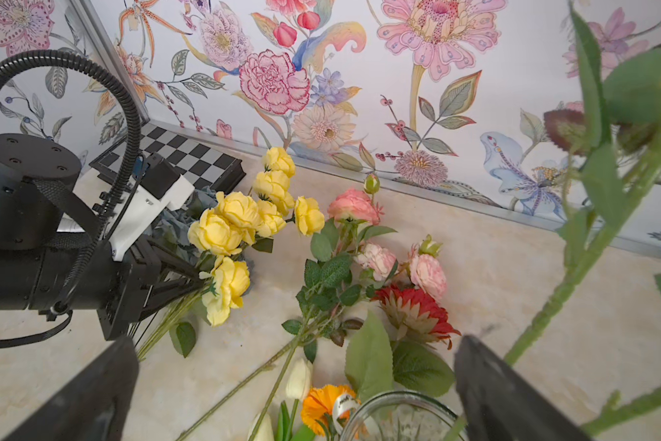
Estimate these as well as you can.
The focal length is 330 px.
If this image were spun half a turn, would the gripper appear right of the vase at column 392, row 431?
Yes
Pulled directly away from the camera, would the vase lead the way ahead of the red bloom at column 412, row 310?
No
